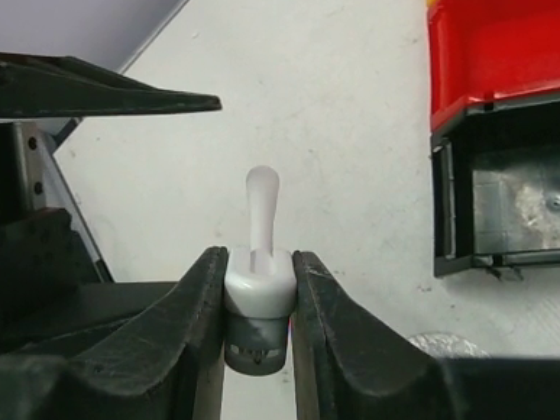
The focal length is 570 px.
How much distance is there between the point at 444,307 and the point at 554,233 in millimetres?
103

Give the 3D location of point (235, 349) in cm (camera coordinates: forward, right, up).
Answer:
(12.9, -1.0, -3.1)

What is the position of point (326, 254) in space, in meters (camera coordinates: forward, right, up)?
(0.535, 0.043, -0.041)

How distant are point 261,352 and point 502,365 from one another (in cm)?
9.8

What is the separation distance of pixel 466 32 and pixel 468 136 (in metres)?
0.119

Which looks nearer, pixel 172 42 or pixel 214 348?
pixel 214 348

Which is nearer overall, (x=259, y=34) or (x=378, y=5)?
(x=378, y=5)

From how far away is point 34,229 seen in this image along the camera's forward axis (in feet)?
0.777

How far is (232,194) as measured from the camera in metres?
0.606

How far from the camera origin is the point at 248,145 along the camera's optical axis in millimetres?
612

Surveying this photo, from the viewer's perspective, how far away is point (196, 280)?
11.6 cm

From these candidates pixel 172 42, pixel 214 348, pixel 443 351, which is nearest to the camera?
pixel 214 348

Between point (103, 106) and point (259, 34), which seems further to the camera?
point (259, 34)

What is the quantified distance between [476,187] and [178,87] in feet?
1.244

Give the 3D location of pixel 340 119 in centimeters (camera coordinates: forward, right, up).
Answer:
(56.3, 6.0, 9.0)

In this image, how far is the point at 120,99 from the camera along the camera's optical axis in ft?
0.668

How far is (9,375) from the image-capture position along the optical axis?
37 mm

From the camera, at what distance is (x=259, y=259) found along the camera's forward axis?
13.0cm

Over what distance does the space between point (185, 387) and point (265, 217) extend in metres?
0.061

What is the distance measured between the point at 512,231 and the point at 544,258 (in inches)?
3.49

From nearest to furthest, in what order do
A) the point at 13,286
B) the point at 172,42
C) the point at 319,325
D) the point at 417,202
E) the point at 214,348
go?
the point at 319,325, the point at 214,348, the point at 13,286, the point at 417,202, the point at 172,42

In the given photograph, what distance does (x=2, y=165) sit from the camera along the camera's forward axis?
24.2 cm

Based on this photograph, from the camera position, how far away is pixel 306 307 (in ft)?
0.366
